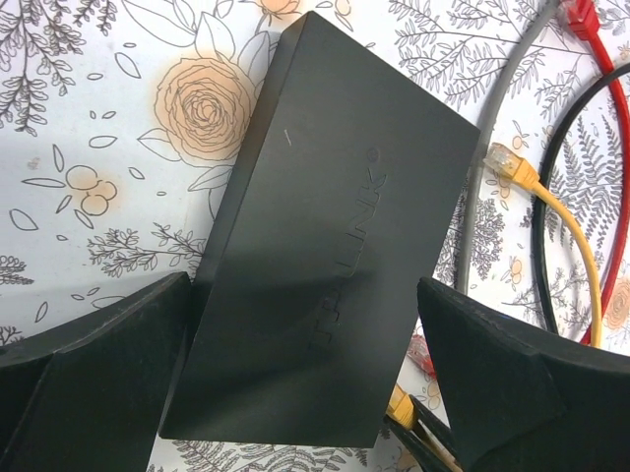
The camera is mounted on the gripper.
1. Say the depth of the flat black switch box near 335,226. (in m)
0.150 m.
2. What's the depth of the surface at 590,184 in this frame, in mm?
277 mm.
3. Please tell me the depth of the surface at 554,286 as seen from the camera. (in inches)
10.8 in.
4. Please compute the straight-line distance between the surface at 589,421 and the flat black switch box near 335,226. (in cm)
10.2 cm.
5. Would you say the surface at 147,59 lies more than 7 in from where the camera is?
Nope.
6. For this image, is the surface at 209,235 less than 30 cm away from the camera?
Yep.
